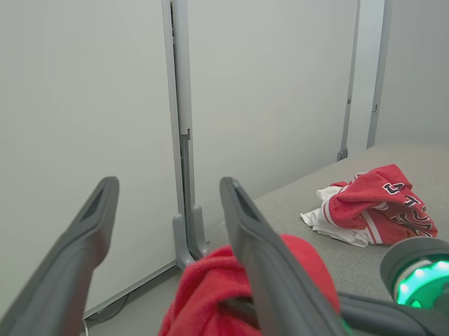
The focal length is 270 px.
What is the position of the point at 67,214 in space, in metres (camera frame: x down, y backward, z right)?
(0.110, -0.573, -0.364)

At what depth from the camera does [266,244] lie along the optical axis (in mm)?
73

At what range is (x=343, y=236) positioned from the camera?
0.494 metres

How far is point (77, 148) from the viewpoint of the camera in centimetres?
56.0

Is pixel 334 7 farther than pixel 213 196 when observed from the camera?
Yes

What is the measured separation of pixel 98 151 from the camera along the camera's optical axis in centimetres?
59.7

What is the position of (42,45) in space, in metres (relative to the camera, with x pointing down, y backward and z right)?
(-0.244, -0.465, -0.354)

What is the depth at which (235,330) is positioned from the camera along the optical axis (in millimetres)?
88

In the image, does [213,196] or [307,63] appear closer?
[213,196]

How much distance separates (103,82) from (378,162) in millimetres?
795

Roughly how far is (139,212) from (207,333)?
68.3cm

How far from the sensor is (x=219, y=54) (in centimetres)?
80.4

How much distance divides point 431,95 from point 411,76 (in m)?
0.112

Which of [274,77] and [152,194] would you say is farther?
[274,77]

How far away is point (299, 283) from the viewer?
0.064 m

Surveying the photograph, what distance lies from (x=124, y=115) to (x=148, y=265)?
46.2 cm

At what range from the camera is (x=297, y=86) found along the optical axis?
114.1cm
